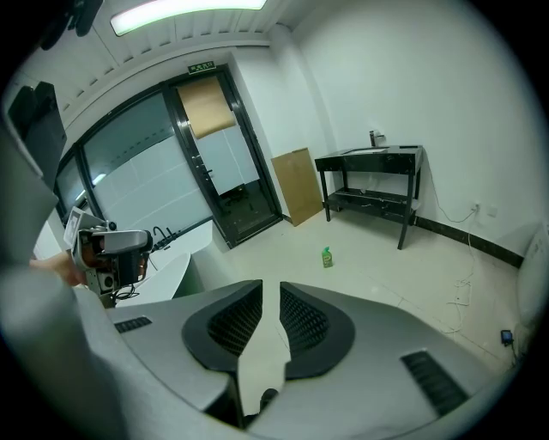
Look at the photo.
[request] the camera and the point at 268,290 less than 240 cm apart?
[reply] yes
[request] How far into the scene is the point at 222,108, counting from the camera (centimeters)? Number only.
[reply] 136.8
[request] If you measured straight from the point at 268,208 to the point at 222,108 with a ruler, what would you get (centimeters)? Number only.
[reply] 161.4
